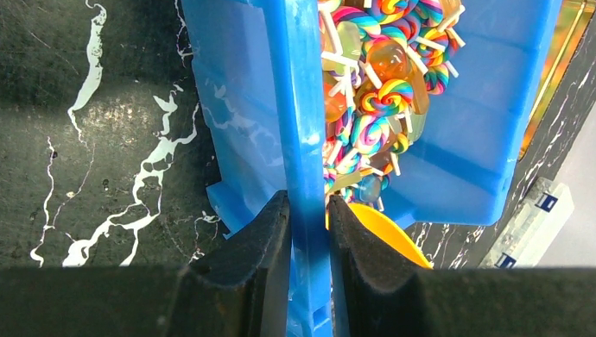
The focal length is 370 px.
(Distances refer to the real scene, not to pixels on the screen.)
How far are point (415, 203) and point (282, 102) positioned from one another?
0.670 feet

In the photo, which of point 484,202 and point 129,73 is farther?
point 484,202

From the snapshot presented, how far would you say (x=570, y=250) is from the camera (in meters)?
0.677

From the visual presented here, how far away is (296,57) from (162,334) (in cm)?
8.3

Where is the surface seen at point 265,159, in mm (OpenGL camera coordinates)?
(-13, 4, -154)

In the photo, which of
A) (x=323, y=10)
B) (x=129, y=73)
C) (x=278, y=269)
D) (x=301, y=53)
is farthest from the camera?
(x=129, y=73)

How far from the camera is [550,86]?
35.4 centimetres

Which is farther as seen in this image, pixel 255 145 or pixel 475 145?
pixel 475 145

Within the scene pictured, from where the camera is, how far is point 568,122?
58.1cm

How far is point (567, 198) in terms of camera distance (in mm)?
596

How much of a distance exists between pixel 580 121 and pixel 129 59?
2.359 ft

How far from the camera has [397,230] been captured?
241mm

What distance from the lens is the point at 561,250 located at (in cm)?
68.9

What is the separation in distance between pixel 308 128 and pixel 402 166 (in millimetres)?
181

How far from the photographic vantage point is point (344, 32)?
0.509 feet

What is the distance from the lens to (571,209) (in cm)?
65.3

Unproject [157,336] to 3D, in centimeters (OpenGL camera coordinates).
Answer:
(-1.1, -1.4, -3.1)

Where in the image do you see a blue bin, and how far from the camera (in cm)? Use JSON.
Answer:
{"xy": [241, 77], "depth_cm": 14.3}
